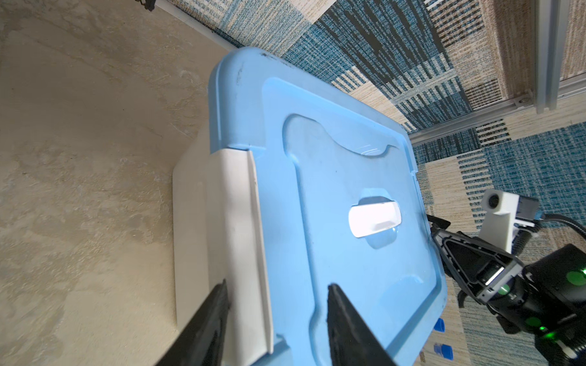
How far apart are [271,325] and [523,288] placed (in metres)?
0.384

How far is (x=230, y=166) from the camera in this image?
11.3 centimetres

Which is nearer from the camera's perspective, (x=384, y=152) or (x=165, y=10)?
(x=384, y=152)

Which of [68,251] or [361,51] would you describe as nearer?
[68,251]

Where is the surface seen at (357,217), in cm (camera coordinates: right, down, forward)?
(5.6, 2.8, 19.8)

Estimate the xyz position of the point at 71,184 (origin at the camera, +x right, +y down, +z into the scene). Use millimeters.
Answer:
(-209, 2, 190)

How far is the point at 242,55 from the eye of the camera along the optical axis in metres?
0.135

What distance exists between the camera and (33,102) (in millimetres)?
181

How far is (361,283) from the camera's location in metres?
0.182

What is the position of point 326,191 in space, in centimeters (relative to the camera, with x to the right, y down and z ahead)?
(2.5, 0.6, 17.3)

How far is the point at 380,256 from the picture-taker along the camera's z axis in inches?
8.43

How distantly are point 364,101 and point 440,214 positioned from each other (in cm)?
41.3

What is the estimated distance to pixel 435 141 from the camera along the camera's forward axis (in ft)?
2.475

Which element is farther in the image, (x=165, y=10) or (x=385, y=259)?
(x=165, y=10)

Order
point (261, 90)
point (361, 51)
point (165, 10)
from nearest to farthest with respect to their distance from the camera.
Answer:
1. point (261, 90)
2. point (165, 10)
3. point (361, 51)

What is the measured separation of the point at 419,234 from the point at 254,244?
0.261 metres

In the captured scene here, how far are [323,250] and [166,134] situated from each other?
0.764 feet

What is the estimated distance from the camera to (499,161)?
639 mm

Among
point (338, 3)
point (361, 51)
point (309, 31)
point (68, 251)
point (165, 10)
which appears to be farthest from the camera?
point (361, 51)

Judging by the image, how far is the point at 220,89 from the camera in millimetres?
125

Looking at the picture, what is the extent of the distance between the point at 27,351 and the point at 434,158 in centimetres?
91.0

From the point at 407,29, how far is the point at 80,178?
0.541 metres

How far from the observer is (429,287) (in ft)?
0.921
